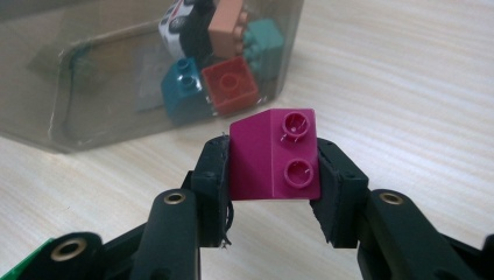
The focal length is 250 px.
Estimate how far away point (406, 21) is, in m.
0.23
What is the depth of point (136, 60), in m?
0.23
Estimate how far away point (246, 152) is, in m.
0.09
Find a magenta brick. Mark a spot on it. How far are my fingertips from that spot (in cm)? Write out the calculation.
Where the fingertips would meet: at (266, 154), depth ≈ 11.2 cm
Magenta brick: at (274, 154), depth ≈ 8.4 cm
Ahead = object depth - fingertip depth = 8.4 - 11.2 = -2.8 cm
Right of the fingertips ≈ 0.0 cm
Down from the fingertips ≈ -0.2 cm
Straight-line distance = √(ahead² + right² + down²) = √((-2.8)² + 0.0² + (-0.2)²) = 2.8 cm
